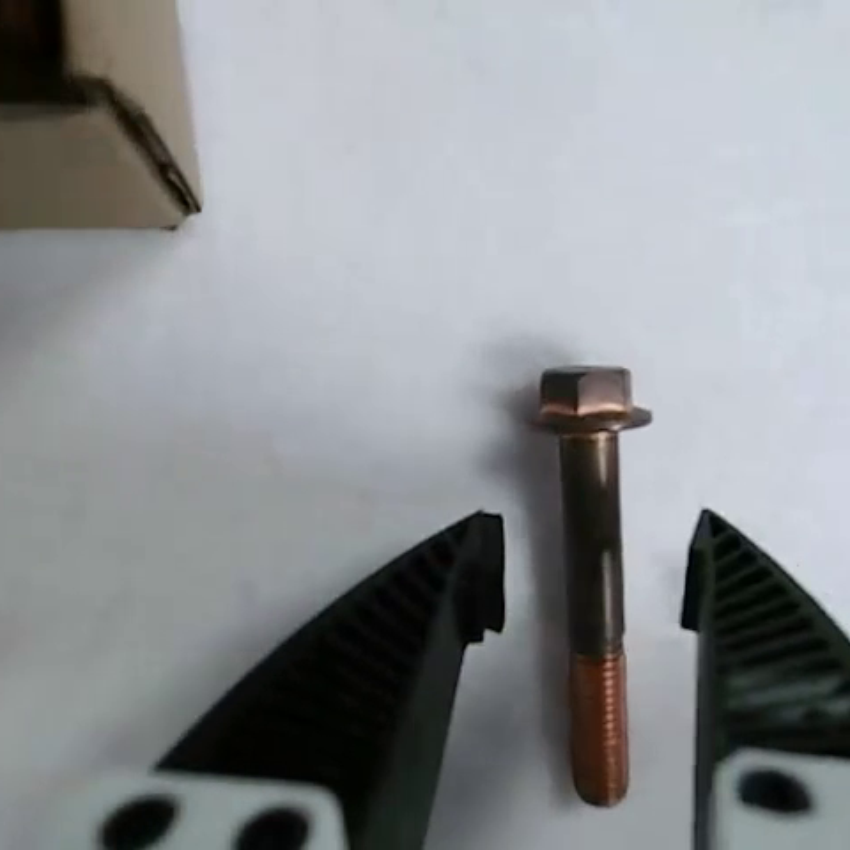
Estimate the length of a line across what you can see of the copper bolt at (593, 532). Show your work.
Actual size ≈ 6.4 cm
Opposite edges: (593, 367), (593, 804)
Apparent size = 804 − 367 = 437 px
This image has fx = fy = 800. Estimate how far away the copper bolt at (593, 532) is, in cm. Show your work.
Depth = focal length × actual size ÷ apparent size = 800 × 6.4 ÷ 437 = 11.7 cm
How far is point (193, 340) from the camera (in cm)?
10.5
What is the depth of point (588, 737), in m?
0.118
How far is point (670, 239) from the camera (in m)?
0.121
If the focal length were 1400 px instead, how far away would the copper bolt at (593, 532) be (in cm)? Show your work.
Depth = focal length × actual size ÷ apparent size = 1400 × 6.4 ÷ 437 = 20.5 cm
